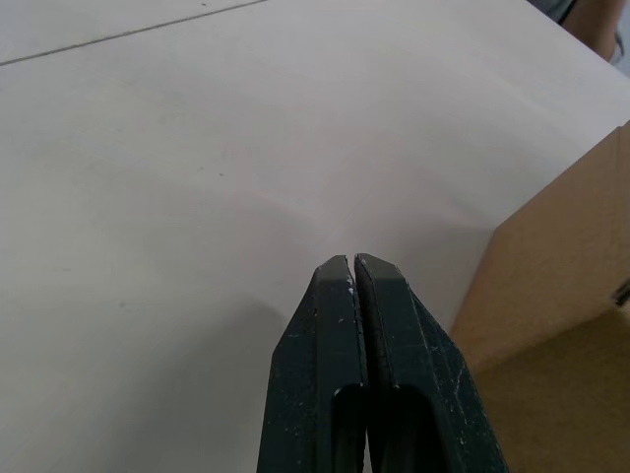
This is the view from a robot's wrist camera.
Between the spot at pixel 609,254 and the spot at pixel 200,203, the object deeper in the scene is the spot at pixel 200,203.
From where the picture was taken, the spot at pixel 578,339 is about 3 inches away.
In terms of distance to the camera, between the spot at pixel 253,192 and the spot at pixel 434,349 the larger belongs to the spot at pixel 253,192.
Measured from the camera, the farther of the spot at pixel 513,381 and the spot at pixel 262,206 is the spot at pixel 262,206.
